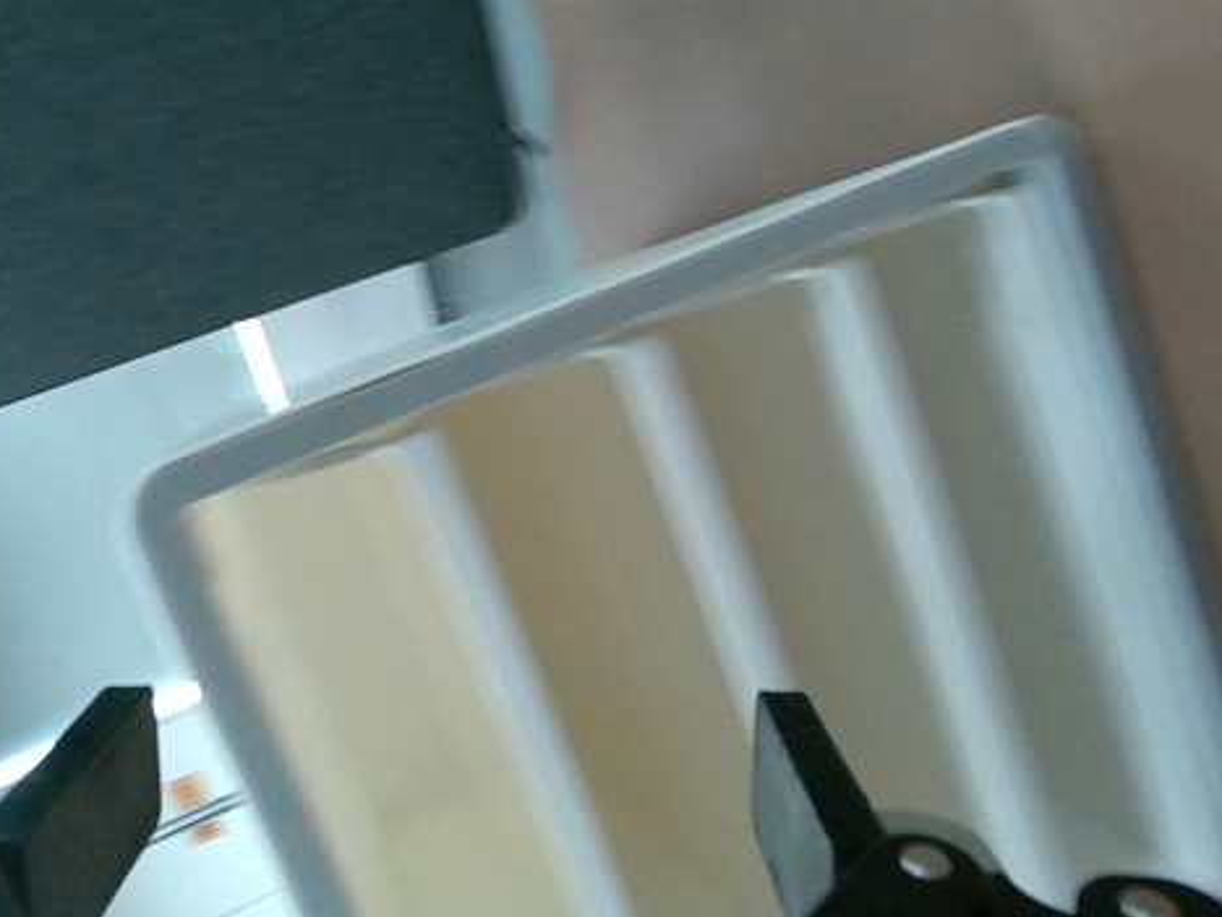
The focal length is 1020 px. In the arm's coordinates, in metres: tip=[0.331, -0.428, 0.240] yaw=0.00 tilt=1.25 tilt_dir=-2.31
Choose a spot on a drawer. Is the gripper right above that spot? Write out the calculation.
Drawer: at (343, 719)
Where the gripper would land: right of the picture
Offset right in the picture ≈ -0.050 m
Offset up in the picture ≈ -0.085 m
Picture right, in the arm's axes = (cos(yaw), sin(yaw)) = (cos(0.00), sin(0.00)) = (1.000, 0.000)
Picture up, in the arm's axes = (-sin(yaw), cos(yaw)) = (0.000, 1.000)
Move = offset right × picture right + offset up × picture up = -0.050 × (1.000, 0.000) + (-0.085) × (0.000, 1.000) = (-0.050, -0.085) m
New position = tip + move = (0.331, -0.428) + (-0.050, -0.085) = (0.281, -0.513) m
Length of the move = √((-0.050)² + (-0.085)²) = 0.099 m
Lined up (within 0.02 m)? 0.099 ≥ 0.02, so no
